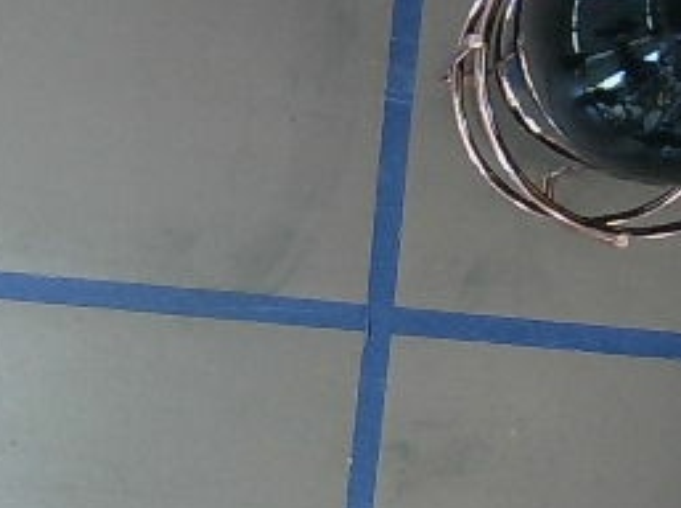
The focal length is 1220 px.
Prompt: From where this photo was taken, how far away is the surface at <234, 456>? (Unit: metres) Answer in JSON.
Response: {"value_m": 0.442}

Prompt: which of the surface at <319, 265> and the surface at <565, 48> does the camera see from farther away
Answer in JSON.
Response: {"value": "surface at <319, 265>"}

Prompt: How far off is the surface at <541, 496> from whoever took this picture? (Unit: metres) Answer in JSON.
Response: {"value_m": 0.442}

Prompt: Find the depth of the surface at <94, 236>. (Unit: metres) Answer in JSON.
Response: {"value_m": 0.435}

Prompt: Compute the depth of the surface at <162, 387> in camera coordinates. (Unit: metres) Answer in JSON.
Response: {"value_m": 0.440}

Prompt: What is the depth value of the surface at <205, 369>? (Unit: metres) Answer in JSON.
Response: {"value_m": 0.439}

